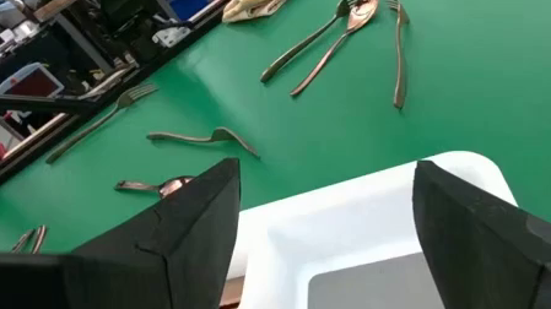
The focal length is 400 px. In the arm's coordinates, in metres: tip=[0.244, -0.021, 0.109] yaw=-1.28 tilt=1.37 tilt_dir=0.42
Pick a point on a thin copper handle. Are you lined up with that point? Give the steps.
Thin copper handle: at (307, 41)
Where the gripper would land if lowered straight down: below the picture
Offset right in the picture ≈ -0.058 m
Offset up in the picture ≈ 0.348 m
Picture right, in the arm's axes = (cos(yaw), sin(yaw)) = (cos(-1.28), sin(-1.28)) = (0.287, -0.958)
Picture up, in the arm's axes = (-sin(yaw), cos(yaw)) = (0.958, 0.287)
Move = offset right × picture right + offset up × picture up = -0.058 × (0.287, -0.958) + 0.348 × (0.958, 0.287) = (0.317, 0.155) m
New position = tip + move = (0.244, -0.021) + (0.317, 0.155) = (0.561, 0.134) m
Length of the move = √(0.317² + 0.155²) = 0.353 m
Lined up (within 0.02 m)? 0.353 ≥ 0.02, so no
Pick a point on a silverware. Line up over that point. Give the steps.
Silverware: at (222, 134)
Where the gripper would land if lowered straight down: below the picture
Offset right in the picture ≈ -0.158 m
Offset up in the picture ≈ 0.234 m
Picture right, in the arm's axes = (cos(yaw), sin(yaw)) = (cos(-1.28), sin(-1.28)) = (0.287, -0.958)
Picture up, in the arm's axes = (-sin(yaw), cos(yaw)) = (0.958, 0.287)
Move = offset right × picture right + offset up × picture up = -0.158 × (0.287, -0.958) + 0.234 × (0.958, 0.287) = (0.179, 0.219) m
New position = tip + move = (0.244, -0.021) + (0.179, 0.219) = (0.423, 0.198) m
Length of the move = √(0.179² + 0.219²) = 0.283 m
Lined up already (within 0.02 m)? 0.283 ≥ 0.02, so no
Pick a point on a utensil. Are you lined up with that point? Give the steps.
Utensil: at (345, 4)
Where the gripper would land if lowered straight down: below the picture
Offset right in the picture ≈ -0.001 m
Offset up in the picture ≈ 0.379 m
Picture right, in the arm's axes = (cos(yaw), sin(yaw)) = (cos(-1.28), sin(-1.28)) = (0.287, -0.958)
Picture up, in the arm's axes = (-sin(yaw), cos(yaw)) = (0.958, 0.287)
Move = offset right × picture right + offset up × picture up = -0.001 × (0.287, -0.958) + 0.379 × (0.958, 0.287) = (0.363, 0.110) m
New position = tip + move = (0.244, -0.021) + (0.363, 0.110) = (0.607, 0.089) m
Length of the move = √(0.363² + 0.110²) = 0.379 m
Lined up (within 0.02 m)? 0.379 ≥ 0.02, so no
